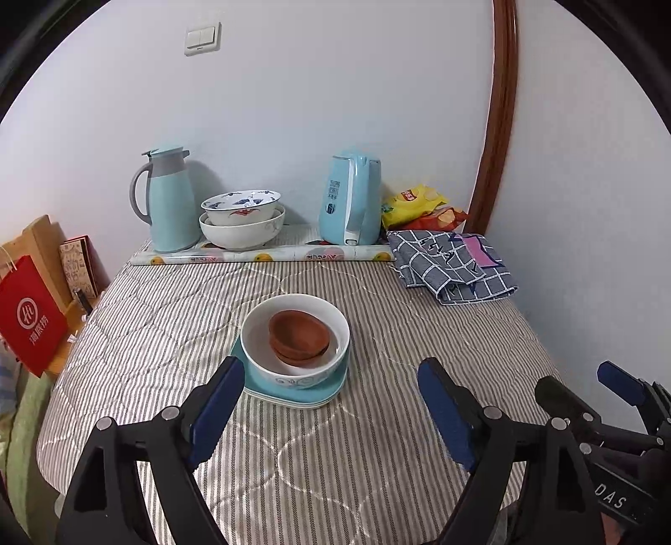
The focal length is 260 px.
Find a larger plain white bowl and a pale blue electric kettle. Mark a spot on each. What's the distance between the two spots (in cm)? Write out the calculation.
Larger plain white bowl: at (241, 233), depth ≈ 46.6 cm
Pale blue electric kettle: at (352, 197), depth ≈ 45.1 cm
Difference across the image ≈ 22.0 cm
Depth difference = 46.6 - 45.1 = 1.5 cm
Distance = √(difference across the image² + depth difference²) = √(22.0² + 1.5²) = 22.1 cm
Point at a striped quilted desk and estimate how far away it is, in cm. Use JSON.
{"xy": [168, 336], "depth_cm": 34.3}
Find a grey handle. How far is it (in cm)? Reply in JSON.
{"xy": [132, 190], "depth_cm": 39.7}
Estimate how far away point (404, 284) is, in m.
0.488
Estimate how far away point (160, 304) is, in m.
0.392
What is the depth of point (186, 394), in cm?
27.2
